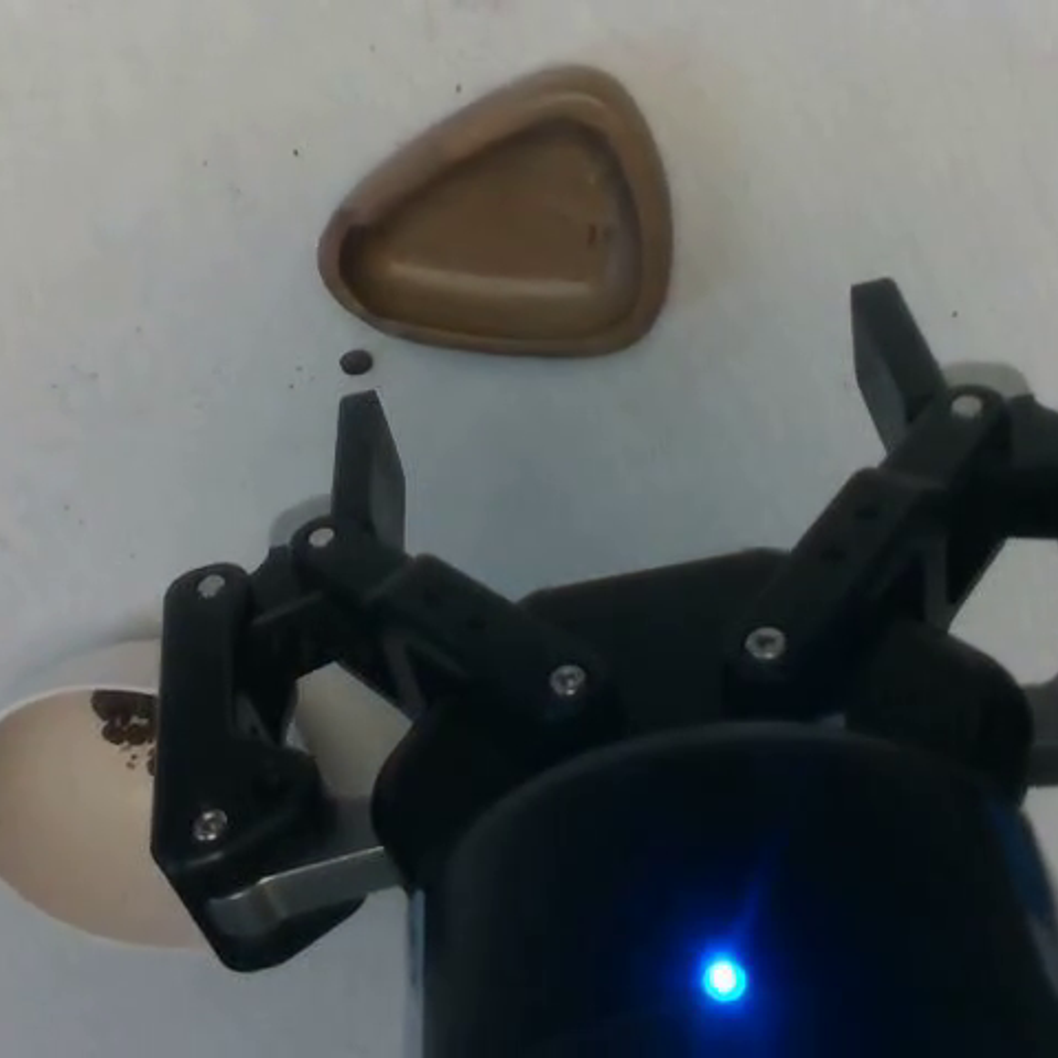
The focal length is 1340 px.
A gripper closing on the bowl needs an opening of about 0.089 metres.
The actual distance between the bowl @ x=503, y=221 and the cup @ x=65, y=818 is close to 0.263 metres.
The cup appears at a camera distance of 0.479 metres.
